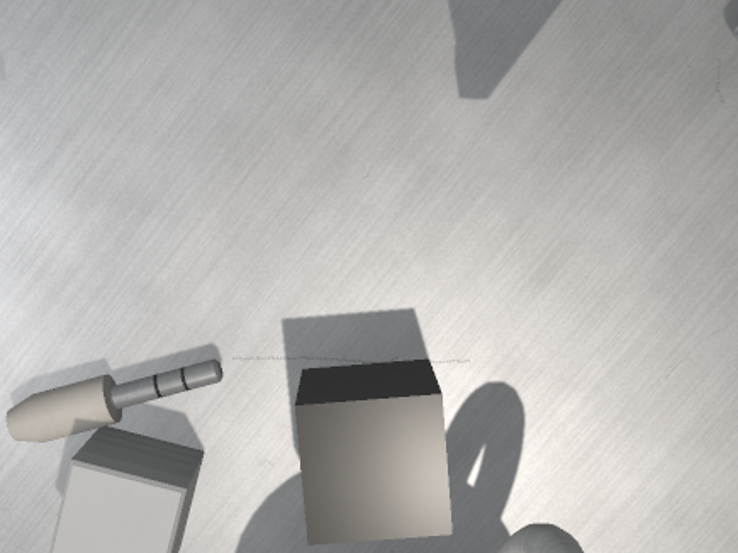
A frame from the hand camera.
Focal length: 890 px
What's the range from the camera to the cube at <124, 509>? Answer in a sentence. The image puts the cube at <124, 509> at a depth of 21.7 cm.
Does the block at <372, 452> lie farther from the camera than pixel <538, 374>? no
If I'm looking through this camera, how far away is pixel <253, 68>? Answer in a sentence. Pixel <253, 68> sits 23.1 cm from the camera.
